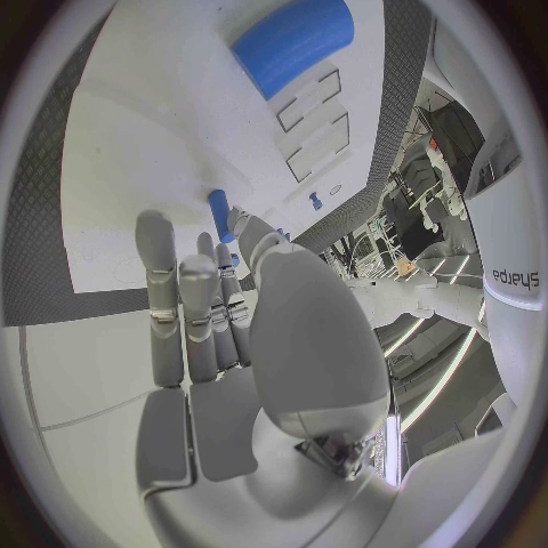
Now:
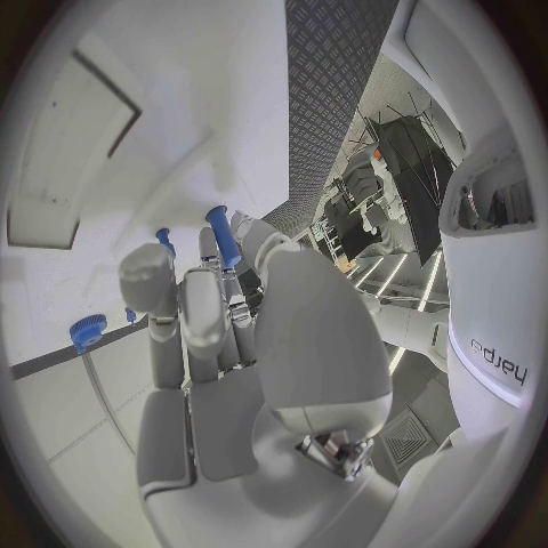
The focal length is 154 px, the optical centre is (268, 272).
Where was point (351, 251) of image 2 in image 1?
[411, 252]
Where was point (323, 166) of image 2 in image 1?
[391, 153]
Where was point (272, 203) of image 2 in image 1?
[357, 180]
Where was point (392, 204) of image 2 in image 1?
[452, 198]
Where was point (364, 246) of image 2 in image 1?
[425, 245]
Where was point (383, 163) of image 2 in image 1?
[439, 153]
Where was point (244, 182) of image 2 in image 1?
[349, 159]
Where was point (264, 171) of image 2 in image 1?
[359, 154]
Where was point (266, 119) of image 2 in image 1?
[367, 122]
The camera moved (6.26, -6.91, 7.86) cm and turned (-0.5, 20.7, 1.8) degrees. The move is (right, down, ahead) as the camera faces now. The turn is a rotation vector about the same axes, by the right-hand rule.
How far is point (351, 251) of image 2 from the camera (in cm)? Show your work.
Match in image 1: (411, 252)
Lens distortion: too large to triangulate
Depth ~ 248.9 cm
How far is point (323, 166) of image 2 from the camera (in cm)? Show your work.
Match in image 1: (391, 153)
Lens distortion: too large to triangulate
Depth ~ 18.7 cm
